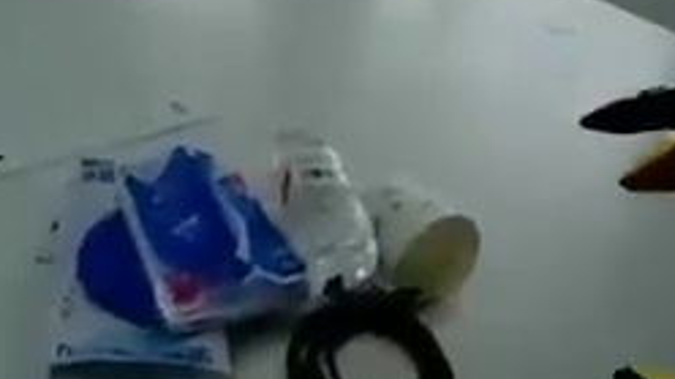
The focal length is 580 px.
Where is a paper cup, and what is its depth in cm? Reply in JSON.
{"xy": [425, 238], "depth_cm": 38.9}
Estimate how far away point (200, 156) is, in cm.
43.9
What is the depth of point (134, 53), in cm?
68.7
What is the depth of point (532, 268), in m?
0.434
